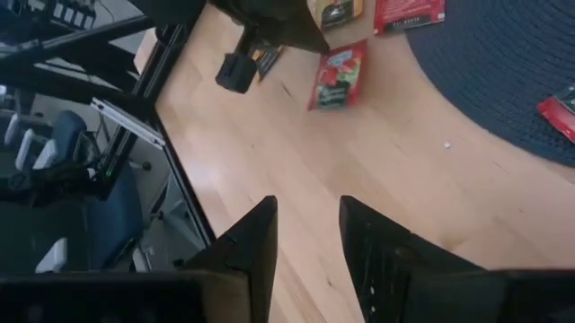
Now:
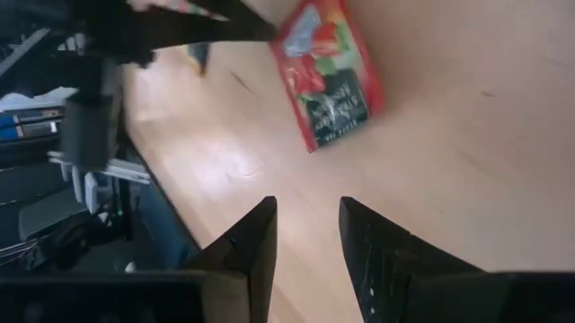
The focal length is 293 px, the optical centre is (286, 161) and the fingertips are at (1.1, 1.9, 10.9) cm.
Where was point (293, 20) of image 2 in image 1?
[339, 51]
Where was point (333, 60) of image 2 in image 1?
[345, 75]
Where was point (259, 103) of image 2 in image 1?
[293, 104]
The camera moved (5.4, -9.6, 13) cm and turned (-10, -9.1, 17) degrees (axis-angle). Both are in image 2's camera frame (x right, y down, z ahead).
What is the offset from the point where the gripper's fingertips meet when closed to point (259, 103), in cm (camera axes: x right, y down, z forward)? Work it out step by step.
Same point in image 1: (293, 104)
Lens distortion: small
With the camera's turn undone = (293, 104) rotated by (10, 9.1, -17) degrees = (315, 41)
Parallax in y = 41 - 103 = -62 px
Pixels from centre = 41 - 161 = -120 px
Depth = (focal length · move down - pixels from centre · move ahead) / parallax = (293 · (-9.6) - (-120) · 13) / (-62) = (-2812.8 - (-1560)) / (-62) = -1252.8 / (-62) = 20.2 cm
Right of the camera = (x - centre x) · depth / focal length = (259 - 286) · 20.2 / 293 = -1.9 cm
Down from the camera = (y - centre y) · depth / focal length = (103 - 161) · 20.2 / 293 = -4.0 cm
Offset = (right, down, depth) - fingertips = (-1.9, -4.0, 20.2) - (1.1, 1.9, 10.9) = (-3.0, -5.9, 9.3) cm
Between the fingers? no
